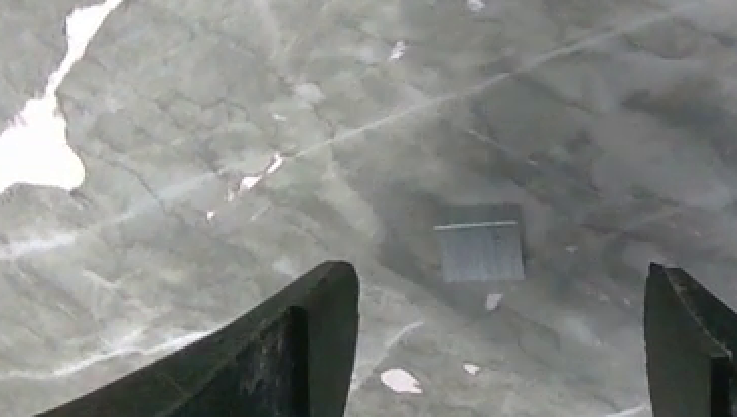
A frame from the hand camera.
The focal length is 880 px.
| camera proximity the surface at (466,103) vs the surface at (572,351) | the surface at (466,103) |
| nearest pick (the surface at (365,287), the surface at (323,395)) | the surface at (323,395) |
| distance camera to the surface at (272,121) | 6.1 in |
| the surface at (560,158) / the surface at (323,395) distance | 2.2 in |
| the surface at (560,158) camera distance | 5.8 in |
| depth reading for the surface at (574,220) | 6.0 in |
